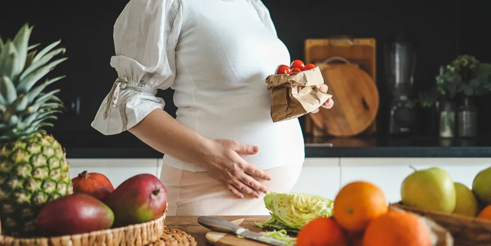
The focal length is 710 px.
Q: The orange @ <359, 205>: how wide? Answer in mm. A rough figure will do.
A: Approx. 81 mm.
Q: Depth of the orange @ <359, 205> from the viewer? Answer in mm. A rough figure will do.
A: Approx. 1045 mm.
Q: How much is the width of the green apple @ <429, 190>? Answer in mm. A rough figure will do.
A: Approx. 84 mm.
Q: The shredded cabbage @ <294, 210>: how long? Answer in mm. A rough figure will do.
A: Approx. 150 mm.
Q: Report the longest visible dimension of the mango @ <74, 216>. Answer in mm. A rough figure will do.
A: Approx. 113 mm.
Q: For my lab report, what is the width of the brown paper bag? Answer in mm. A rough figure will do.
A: Approx. 128 mm.
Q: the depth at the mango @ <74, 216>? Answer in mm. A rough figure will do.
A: Approx. 1056 mm.
